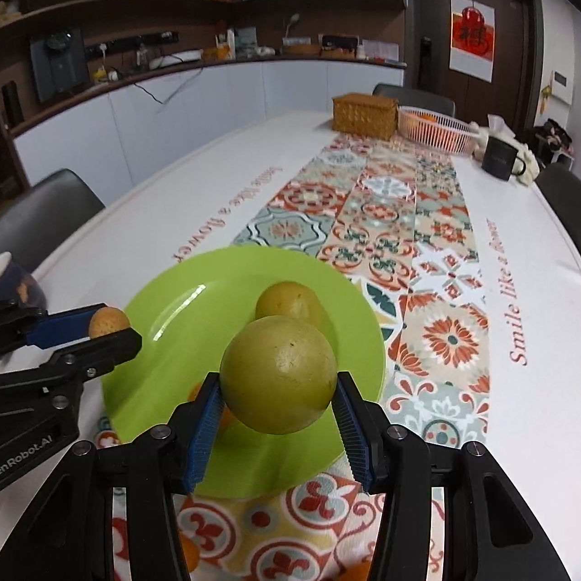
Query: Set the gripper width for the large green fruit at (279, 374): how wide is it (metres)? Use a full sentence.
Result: The large green fruit at (279, 374) is roughly 0.043 m across.
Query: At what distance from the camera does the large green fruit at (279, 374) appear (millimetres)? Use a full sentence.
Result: The large green fruit at (279, 374) has a depth from the camera of 91 mm.
